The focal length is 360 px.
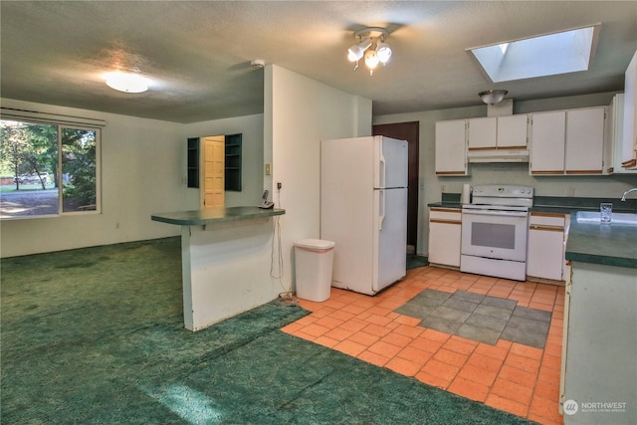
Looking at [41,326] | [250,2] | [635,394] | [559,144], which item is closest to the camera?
[635,394]

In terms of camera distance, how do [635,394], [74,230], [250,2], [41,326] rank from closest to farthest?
[635,394] → [250,2] → [41,326] → [74,230]

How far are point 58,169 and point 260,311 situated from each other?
14.7ft

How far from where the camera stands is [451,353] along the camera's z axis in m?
2.52

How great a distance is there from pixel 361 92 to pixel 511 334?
307 cm

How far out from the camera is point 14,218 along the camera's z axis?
516 cm

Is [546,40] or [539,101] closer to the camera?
[546,40]

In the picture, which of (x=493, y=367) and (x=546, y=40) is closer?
(x=493, y=367)

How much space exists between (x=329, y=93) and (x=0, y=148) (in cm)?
464

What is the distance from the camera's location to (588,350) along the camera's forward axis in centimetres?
165

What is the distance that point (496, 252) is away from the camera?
4402 mm

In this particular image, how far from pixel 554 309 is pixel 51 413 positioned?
396 cm

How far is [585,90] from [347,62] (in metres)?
2.94

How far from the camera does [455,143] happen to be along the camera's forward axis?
4.92 metres

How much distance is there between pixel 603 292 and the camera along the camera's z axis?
1.62 metres

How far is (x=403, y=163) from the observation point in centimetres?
414

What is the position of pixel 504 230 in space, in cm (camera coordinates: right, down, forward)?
(226, 22, 432)

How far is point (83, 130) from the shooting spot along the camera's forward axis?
581 centimetres

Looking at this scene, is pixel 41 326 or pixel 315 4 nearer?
pixel 315 4

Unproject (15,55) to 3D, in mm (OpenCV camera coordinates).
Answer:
(-2708, -1405, 3178)

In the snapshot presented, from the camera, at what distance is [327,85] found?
13.3 feet

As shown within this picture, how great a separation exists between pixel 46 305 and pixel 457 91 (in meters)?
4.94

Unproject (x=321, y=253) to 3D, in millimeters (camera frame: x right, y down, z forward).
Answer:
(34, 403, 3510)
